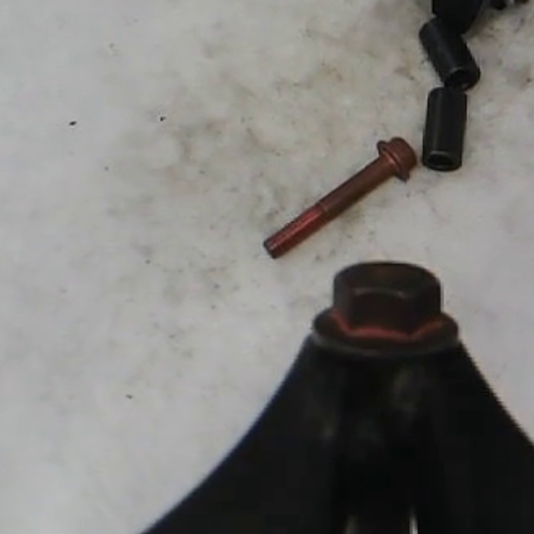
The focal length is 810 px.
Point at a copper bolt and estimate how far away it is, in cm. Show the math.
Location: (395, 159)
Edges: (286, 253), (410, 146)
Span in the image = √((410 - 286)² + (253 - 146)²) = 164 px
True span ≈ 6.9 cm
Depth = focal length × true span / span in the image = 810 × 6.9 / 164 = 34.1 cm
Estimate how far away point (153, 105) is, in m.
0.357
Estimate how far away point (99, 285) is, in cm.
32.1
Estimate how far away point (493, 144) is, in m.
0.362
